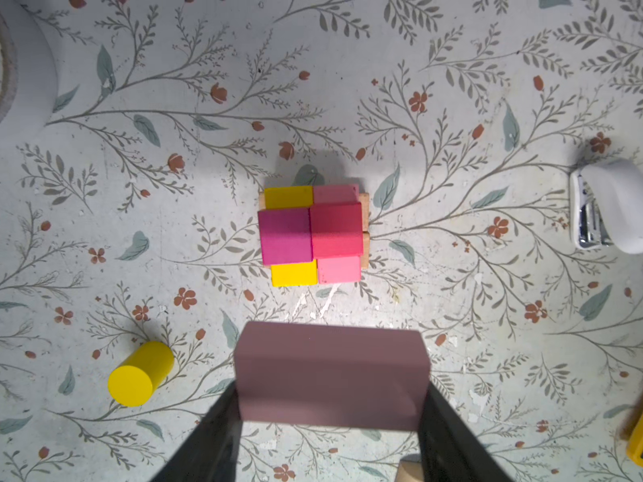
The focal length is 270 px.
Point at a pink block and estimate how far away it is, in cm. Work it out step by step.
Location: (284, 225)
Edge pixels: (283, 209), (287, 263)
Apparent span = √((287 − 283)² + (263 − 209)²) = 54 px
Real span ≈ 3.0 cm
Distance from the camera = focal length × real span / apparent span = 270 × 3.0 / 54 = 15.0 cm
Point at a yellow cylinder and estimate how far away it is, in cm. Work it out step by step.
Location: (139, 374)
Edge pixels: (126, 358), (156, 388)
Apparent span = √((156 − 126)² + (388 − 358)²) = 42 px
Real span ≈ 2.8 cm
Distance from the camera = focal length × real span / apparent span = 270 × 2.8 / 42 = 18.0 cm
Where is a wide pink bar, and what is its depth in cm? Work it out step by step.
Location: (314, 375)
Edge pixels: (235, 370), (428, 381)
Apparent span = √((428 − 235)² + (381 − 370)²) = 193 px
Real span ≈ 5.9 cm
Distance from the camera = focal length × real span / apparent span = 270 × 5.9 / 193 = 8.3 cm
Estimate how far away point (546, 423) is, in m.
0.241
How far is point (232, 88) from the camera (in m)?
0.182
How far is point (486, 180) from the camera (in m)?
0.200
